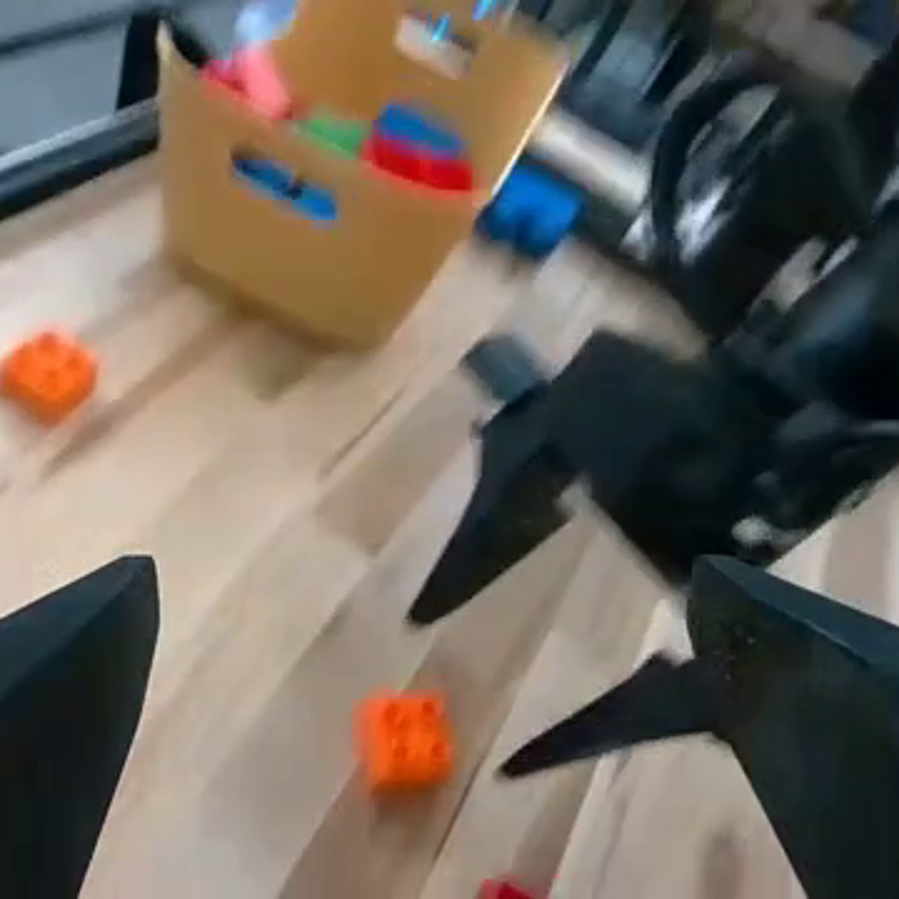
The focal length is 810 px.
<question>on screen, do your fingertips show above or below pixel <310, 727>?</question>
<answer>Above.</answer>
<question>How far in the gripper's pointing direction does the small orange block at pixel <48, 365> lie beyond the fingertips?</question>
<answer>10.3 in.</answer>
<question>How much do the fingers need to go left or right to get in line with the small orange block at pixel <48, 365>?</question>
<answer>Left: 6.0 in.</answer>
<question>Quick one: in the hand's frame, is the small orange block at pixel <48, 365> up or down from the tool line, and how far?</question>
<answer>Down: 1.2 in.</answer>
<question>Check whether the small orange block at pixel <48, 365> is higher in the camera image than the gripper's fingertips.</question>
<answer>Yes.</answer>
